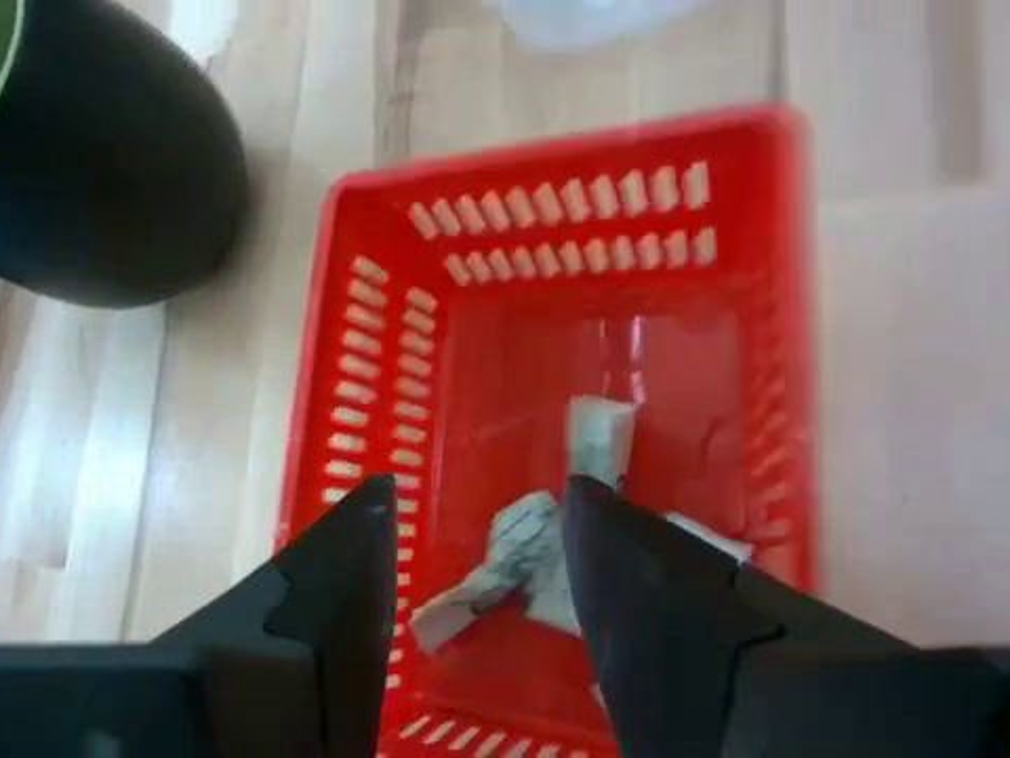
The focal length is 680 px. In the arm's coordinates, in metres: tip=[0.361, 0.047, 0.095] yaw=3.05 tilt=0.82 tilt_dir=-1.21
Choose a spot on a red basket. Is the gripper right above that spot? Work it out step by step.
Red basket: at (352, 358)
Going straight down, the gripper lands at: (597, 562)
Gap right in the image ≈ -0.051 m
Gap up in the image ≈ 0.051 m
Image right, in the arm's axes = (cos(yaw), sin(yaw)) = (cos(3.05), sin(3.05)) = (-0.996, 0.091)
Image up, in the arm's axes = (-sin(yaw), cos(yaw)) = (-0.091, -0.996)
Move = gap right * image right + gap up * image up = -0.051 * (-0.996, 0.091) + 0.051 * (-0.091, -0.996) = (0.046, -0.055) m
Target = tip + move = (0.361, 0.047) + (0.046, -0.055) = (0.407, -0.008) m
Length of the move = sqrt(0.046^2 + (-0.055)^2) = 0.072 m
Lined up (within 0.02 m)? 0.072 >= 0.02, so no
